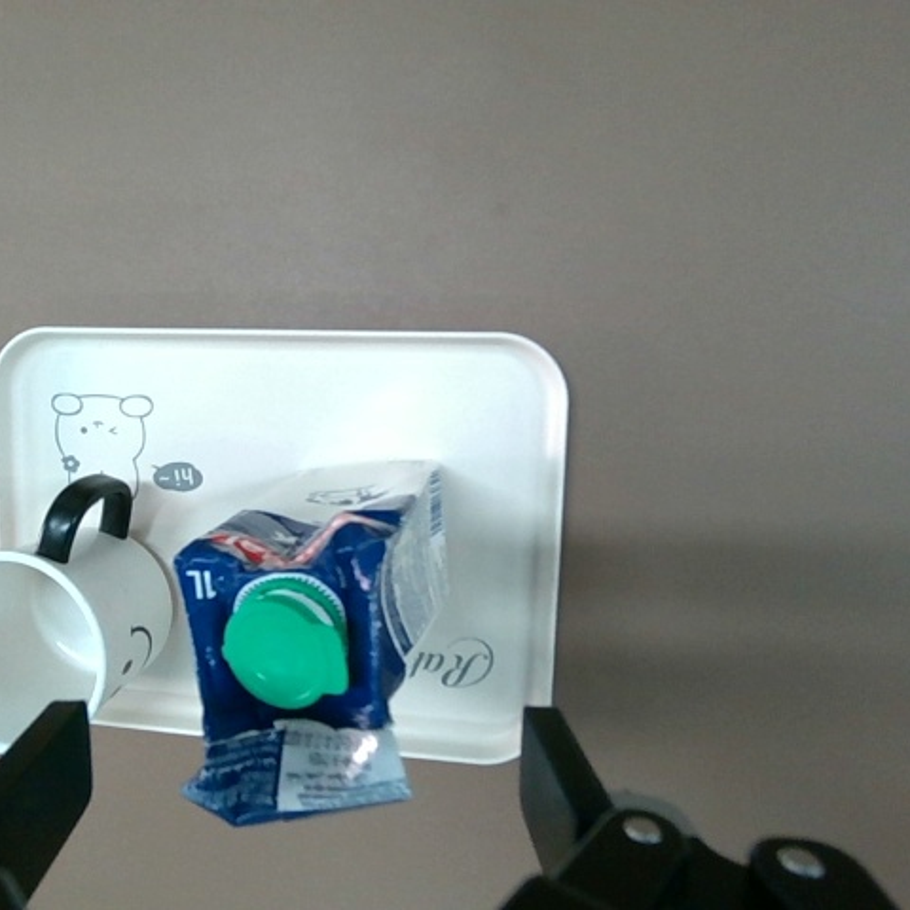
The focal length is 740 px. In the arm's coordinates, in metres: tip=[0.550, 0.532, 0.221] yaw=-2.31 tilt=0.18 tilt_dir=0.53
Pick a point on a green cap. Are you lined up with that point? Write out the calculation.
Green cap: pixel (287, 636)
Going straight down, the gripper lands at: (328, 696)
Offset right in the picture ≈ -0.010 m
Offset up in the picture ≈ 0.014 m
Picture right, in the arm's axes = (cos(yaw), sin(yaw)) = (cos(-2.31), sin(-2.31)) = (-0.674, -0.739)
Picture up, in the arm's axes = (-sin(yaw), cos(yaw)) = (0.739, -0.674)
Move = offset right × picture right + offset up × picture up = -0.010 × (-0.674, -0.739) + 0.014 × (0.739, -0.674) = (0.017, -0.002) m
Target = tip + move = (0.550, 0.532) + (0.017, -0.002) = (0.567, 0.530) m
Length of the move = √(0.017² + (-0.002)²) = 0.017 m
Lined up (within 0.02 m)? 0.017 < 0.02, so yes
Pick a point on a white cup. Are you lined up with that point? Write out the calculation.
White cup: pixel (21, 634)
Going straight down, the gripper lands at: (328, 696)
Offset right in the picture ≈ -0.203 m
Offset up in the picture ≈ -0.044 m (measured in the arm's xy plane; from this camera angle, the point appears above the landing spot)
Picture right, in the arm's axes = (cos(yaw), sin(yaw)) = (cos(-2.31), sin(-2.31)) = (-0.674, -0.739)
Picture up, in the arm's axes = (-sin(yaw), cos(yaw)) = (0.739, -0.674)
Move = offset right × picture right + offset up × picture up = -0.203 × (-0.674, -0.739) + (-0.044) × (0.739, -0.674) = (0.104, 0.180) m
Target = tip + move = (0.550, 0.532) + (0.104, 0.180) = (0.654, 0.712) m
Length of the move = √(0.104² + 0.180²) = 0.208 m
Lined up (within 0.02 m)? 0.208 ≥ 0.02, so no
